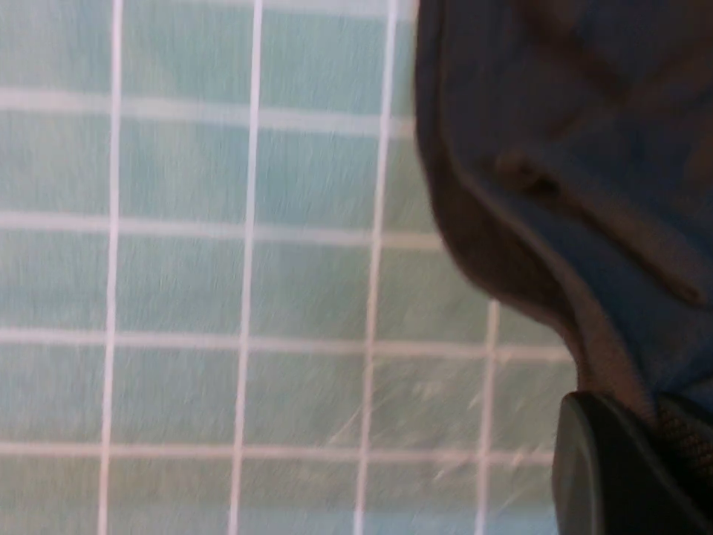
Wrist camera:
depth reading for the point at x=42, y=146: 240 mm.
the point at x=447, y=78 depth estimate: 252 mm.
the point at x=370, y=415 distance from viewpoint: 261 mm.
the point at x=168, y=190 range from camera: 246 mm.
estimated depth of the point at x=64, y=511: 251 mm.
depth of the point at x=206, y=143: 246 mm.
